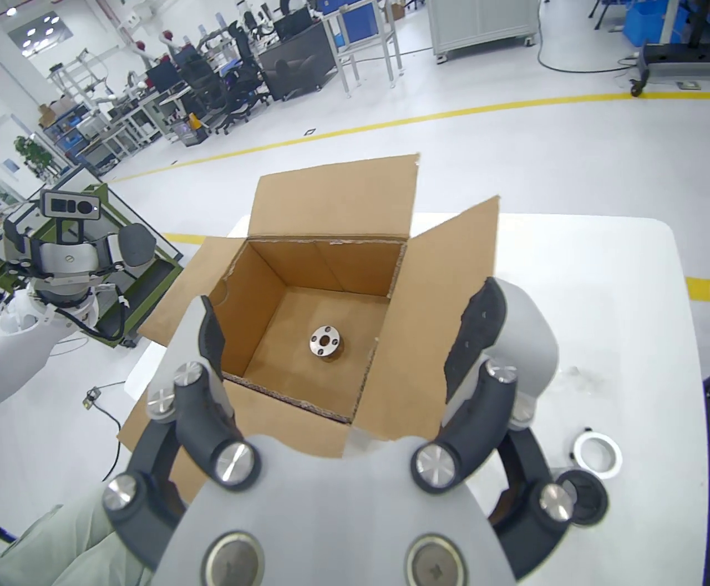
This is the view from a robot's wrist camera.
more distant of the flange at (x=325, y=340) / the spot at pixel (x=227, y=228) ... the spot at pixel (x=227, y=228)
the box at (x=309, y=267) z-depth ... 0.50 meters
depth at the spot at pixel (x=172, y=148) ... 4.34 meters
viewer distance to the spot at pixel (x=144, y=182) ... 3.77 meters
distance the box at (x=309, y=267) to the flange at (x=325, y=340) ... 0.14 meters
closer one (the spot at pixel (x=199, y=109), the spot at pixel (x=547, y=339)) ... the spot at pixel (x=547, y=339)
